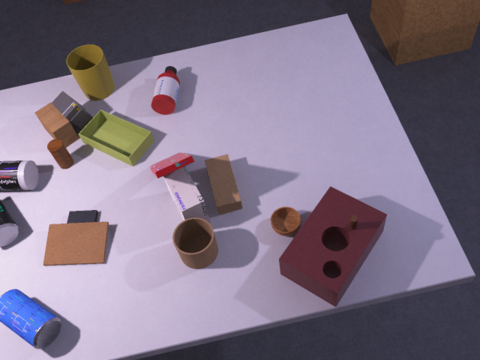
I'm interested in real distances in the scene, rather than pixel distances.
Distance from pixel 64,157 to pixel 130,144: 155 millimeters
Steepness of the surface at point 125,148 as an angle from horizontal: 0 deg
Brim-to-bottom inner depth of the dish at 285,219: 20 millimeters
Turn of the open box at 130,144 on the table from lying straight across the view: 31 deg
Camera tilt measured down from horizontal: 56 deg
